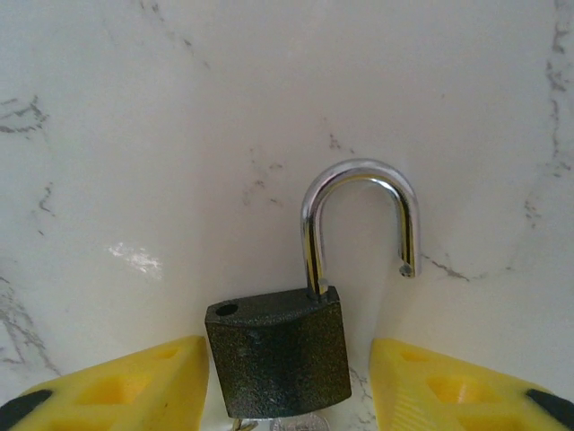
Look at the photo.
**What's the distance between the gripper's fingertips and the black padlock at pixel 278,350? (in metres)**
around 0.013 metres

